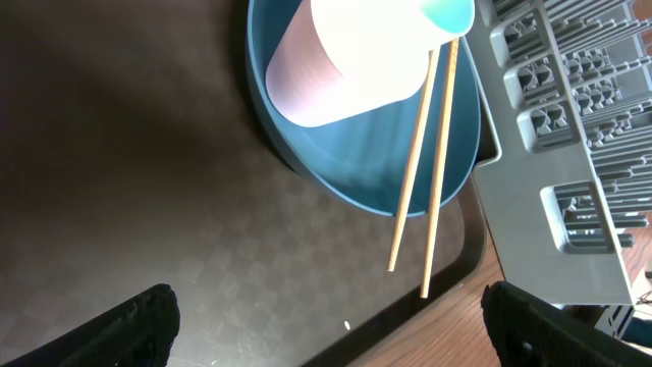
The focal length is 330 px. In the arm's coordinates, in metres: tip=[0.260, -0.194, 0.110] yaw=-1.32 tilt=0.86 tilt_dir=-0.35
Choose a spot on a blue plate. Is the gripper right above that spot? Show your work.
Blue plate: at (347, 154)
Spot straight below the gripper: (216, 278)
Offset right in the image ~ 0.090 m
Offset up in the image ~ 0.089 m
Image right, in the arm's axes = (cos(yaw), sin(yaw)) = (cos(-1.32), sin(-1.32)) = (0.248, -0.969)
Image up, in the arm's axes = (-sin(yaw), cos(yaw)) = (0.969, 0.248)
Move = offset right * image right + offset up * image up = 0.090 * (0.248, -0.969) + 0.089 * (0.969, 0.248) = (0.109, -0.065) m
Target = tip + move = (0.260, -0.194) + (0.109, -0.065) = (0.369, -0.259) m
Distance to move = sqrt(0.109**2 + (-0.065)**2) = 0.127 m
Lined up (within 0.02 m)? 0.127 >= 0.02, so no
